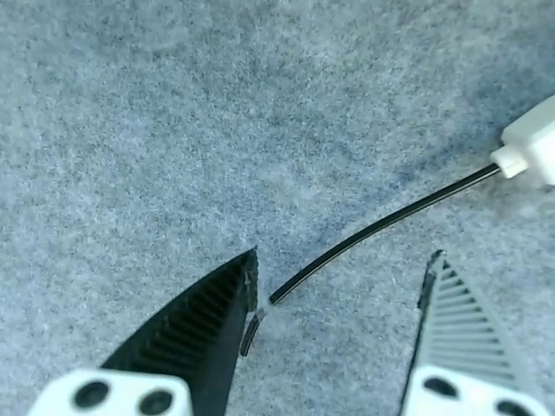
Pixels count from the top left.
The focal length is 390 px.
1. please estimate depth for the spot at pixel (52, 183)
Answer in m. Leave out the unit.
0.19
2. closest to cam between the spot at pixel (165, 112) and the spot at pixel (520, 94)?
spot at pixel (520, 94)
3. For this image, determine the depth of the spot at pixel (474, 386). Answer in m. Leave out the unit.
0.08
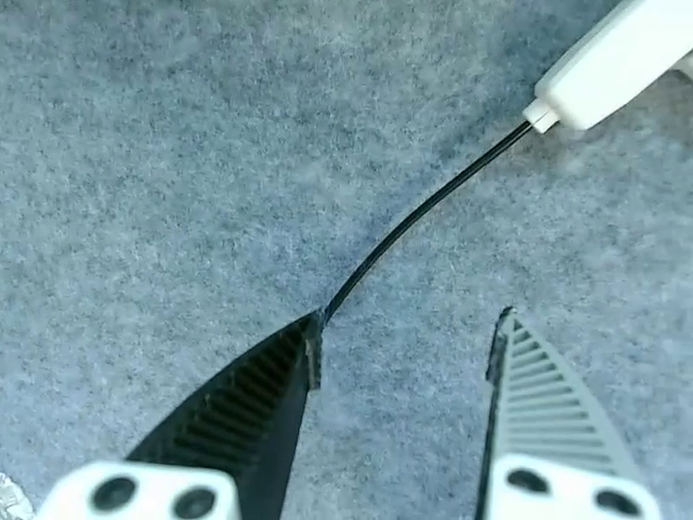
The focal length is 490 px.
4. please estimate depth for the spot at pixel (361, 414)
Answer in m. Leave out the unit.
0.21
5. closest to cam between the spot at pixel (345, 192) and the spot at pixel (110, 400)?
spot at pixel (345, 192)
6. For this image, determine the depth of the spot at pixel (276, 42). Answer in m. Leave out the unit.
0.19
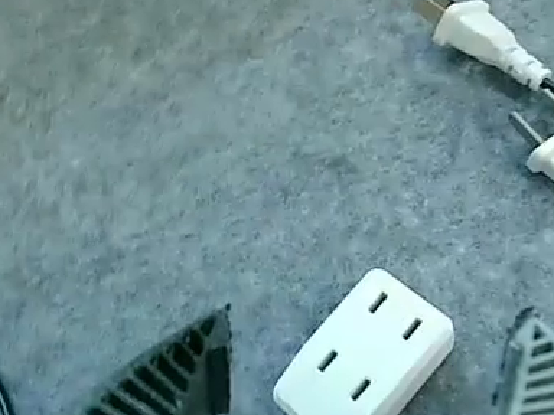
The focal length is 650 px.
7. please estimate depth for the spot at pixel (367, 75)
Answer in m. Leave out the unit.
0.24
8. closest to cam between the table at (88, 101) and the outlet socket at (365, 365)?
outlet socket
9. For this image, determine the depth of the spot at pixel (475, 311). Answer in m. Leave out the unit.
0.20
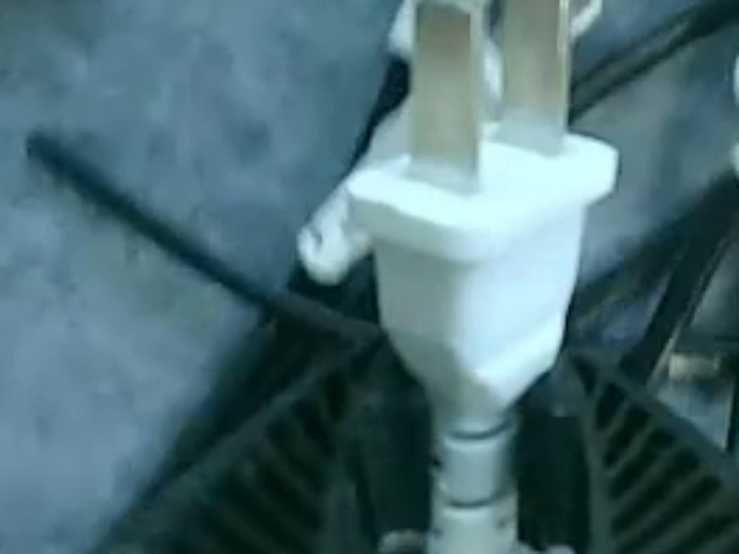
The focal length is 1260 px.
10. please estimate depth for the spot at pixel (404, 270)
Answer in m. Leave out the unit.
0.11
11. closest to cam between the spot at pixel (222, 513) and the spot at pixel (345, 54)?
spot at pixel (222, 513)
12. For this image, determine the depth of the spot at pixel (494, 393). Answer in m. Leave out the unit.
0.12
